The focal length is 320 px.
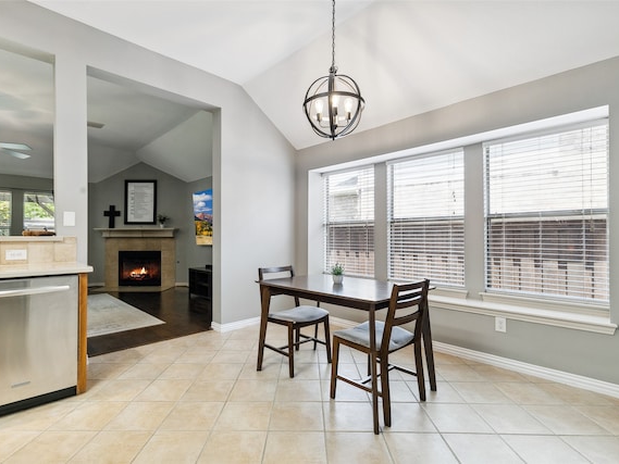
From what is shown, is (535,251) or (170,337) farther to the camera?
(170,337)

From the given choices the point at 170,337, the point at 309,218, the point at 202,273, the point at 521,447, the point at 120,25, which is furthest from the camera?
the point at 202,273

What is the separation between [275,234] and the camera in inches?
173

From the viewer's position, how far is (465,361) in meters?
2.98

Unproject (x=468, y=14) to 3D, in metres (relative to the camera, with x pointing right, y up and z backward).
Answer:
(1.19, 1.64, -2.42)

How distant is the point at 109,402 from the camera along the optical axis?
2.16 metres

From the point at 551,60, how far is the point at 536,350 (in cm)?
229

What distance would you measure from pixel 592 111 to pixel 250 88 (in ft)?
11.1

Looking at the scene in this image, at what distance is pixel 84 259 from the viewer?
8.82ft

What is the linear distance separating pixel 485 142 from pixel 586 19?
1100mm

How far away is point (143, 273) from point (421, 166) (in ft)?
21.5

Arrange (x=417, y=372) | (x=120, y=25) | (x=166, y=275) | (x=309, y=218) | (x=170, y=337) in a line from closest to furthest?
(x=417, y=372), (x=120, y=25), (x=170, y=337), (x=309, y=218), (x=166, y=275)

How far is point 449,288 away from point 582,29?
2299 mm

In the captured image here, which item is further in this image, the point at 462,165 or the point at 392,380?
the point at 462,165

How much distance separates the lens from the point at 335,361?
2.19 meters

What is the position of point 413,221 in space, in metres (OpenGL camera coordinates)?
(1.19, 0.12, -3.65)

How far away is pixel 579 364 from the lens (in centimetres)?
246

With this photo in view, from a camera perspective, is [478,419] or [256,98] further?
[256,98]

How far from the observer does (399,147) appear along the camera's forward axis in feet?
11.5

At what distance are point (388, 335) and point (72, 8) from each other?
11.7ft

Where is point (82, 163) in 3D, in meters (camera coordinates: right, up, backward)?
(-2.00, 0.60, -2.74)

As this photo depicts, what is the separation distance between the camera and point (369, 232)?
4.11 meters

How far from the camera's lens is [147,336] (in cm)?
360
